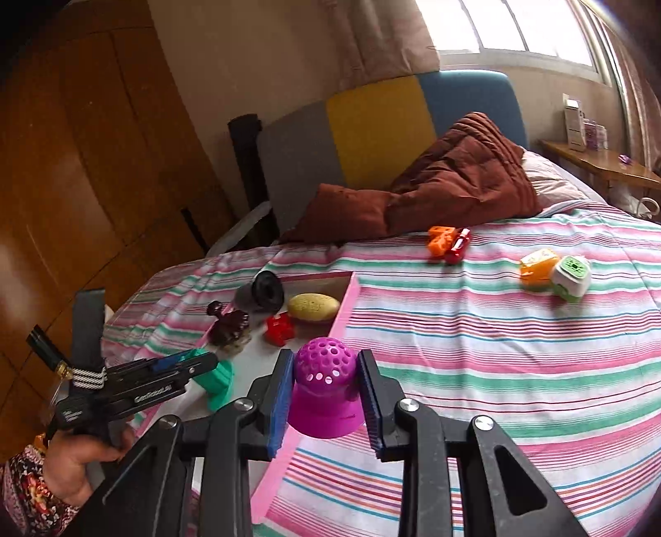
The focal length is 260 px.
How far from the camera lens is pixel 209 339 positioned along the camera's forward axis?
12.49 inches

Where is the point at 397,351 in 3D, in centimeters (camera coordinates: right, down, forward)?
(6.8, 8.3, 24.1)

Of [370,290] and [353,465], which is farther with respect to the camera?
[370,290]

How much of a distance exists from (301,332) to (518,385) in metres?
0.25

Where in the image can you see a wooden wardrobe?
(103,144)

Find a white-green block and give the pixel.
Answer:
(571,277)

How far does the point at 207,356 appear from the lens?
0.23m

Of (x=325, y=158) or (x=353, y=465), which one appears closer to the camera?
(x=353, y=465)

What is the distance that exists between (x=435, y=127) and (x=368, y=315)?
798 mm

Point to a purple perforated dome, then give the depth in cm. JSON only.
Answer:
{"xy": [325, 385], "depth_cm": 9.7}

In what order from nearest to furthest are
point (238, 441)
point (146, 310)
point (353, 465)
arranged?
point (238, 441)
point (353, 465)
point (146, 310)

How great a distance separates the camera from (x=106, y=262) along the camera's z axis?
2.533ft

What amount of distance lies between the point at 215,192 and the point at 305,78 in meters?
0.87

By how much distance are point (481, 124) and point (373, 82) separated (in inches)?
24.02

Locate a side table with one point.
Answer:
[600, 161]

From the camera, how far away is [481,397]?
0.549 feet

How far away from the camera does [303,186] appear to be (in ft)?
3.41

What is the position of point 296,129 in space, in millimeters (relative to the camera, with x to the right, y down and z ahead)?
(-141, -594, 957)

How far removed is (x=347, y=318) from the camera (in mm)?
289

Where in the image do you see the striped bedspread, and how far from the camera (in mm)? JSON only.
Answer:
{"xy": [497, 372], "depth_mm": 181}

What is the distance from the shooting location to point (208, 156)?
1.39 meters

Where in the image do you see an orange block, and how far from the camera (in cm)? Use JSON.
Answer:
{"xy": [536, 269], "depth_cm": 23.7}

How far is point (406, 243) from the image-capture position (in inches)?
16.00
